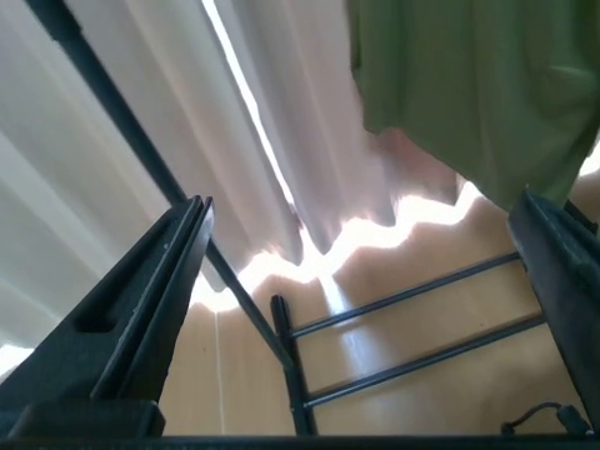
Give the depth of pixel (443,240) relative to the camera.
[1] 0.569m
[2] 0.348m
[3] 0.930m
3

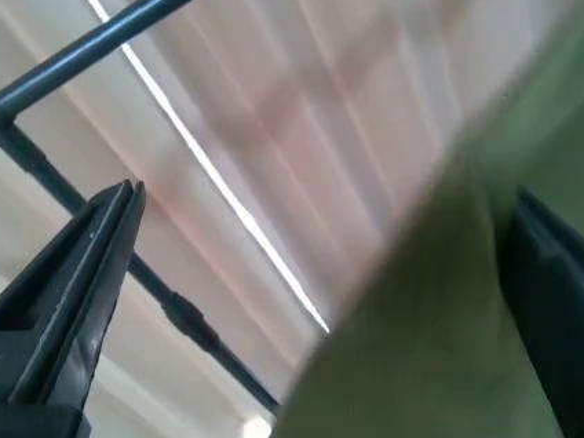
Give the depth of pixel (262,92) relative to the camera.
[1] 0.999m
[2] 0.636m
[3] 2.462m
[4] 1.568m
2

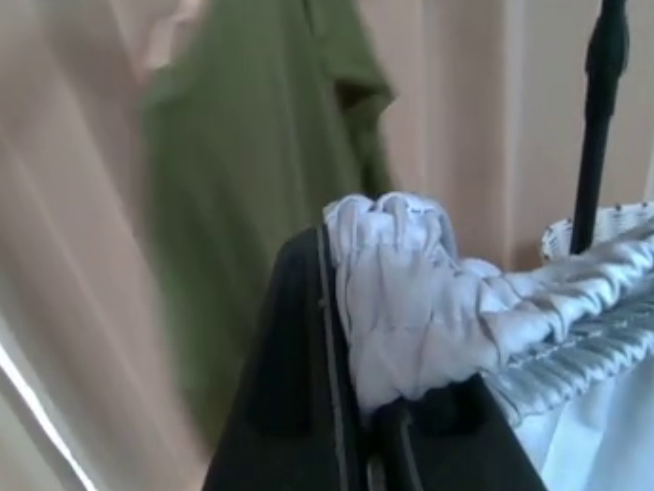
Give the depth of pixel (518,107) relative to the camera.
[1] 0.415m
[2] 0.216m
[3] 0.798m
3

